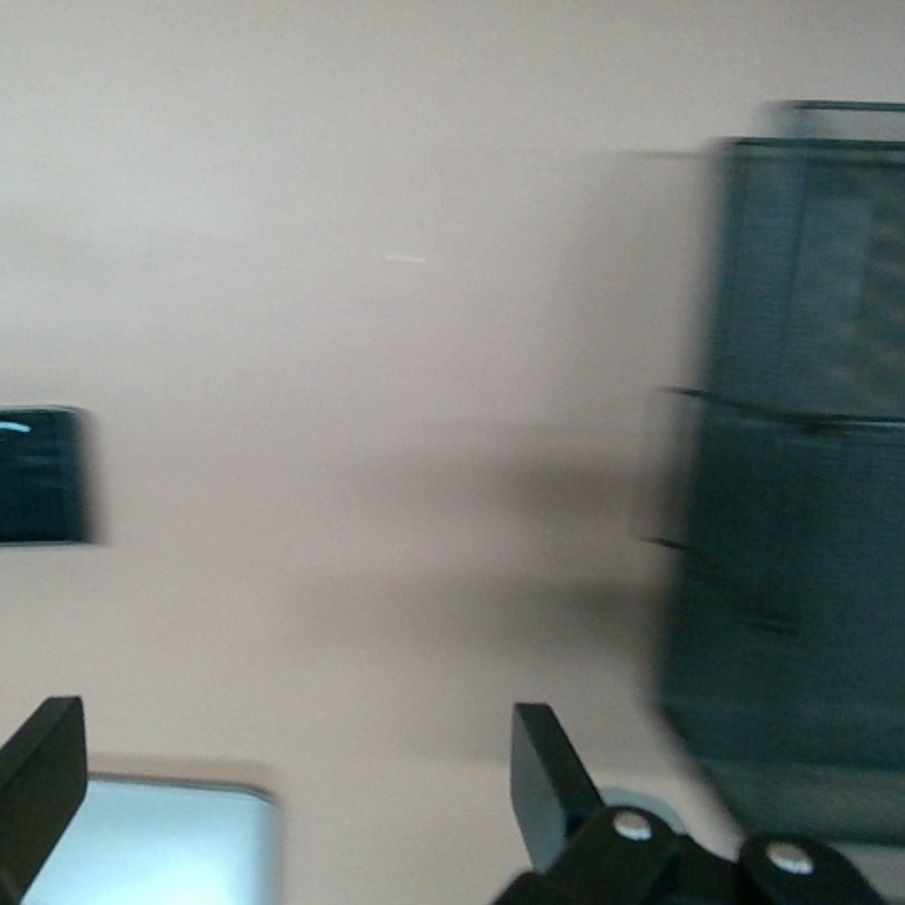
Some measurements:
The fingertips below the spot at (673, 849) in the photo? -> No.
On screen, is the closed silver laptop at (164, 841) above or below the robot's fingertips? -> Below.
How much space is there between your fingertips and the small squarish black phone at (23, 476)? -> About 34.1 centimeters.
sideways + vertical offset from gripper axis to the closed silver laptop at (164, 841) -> Left: 11.0 centimeters, down: 22.9 centimeters.
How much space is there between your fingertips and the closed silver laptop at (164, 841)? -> About 38.5 centimeters.
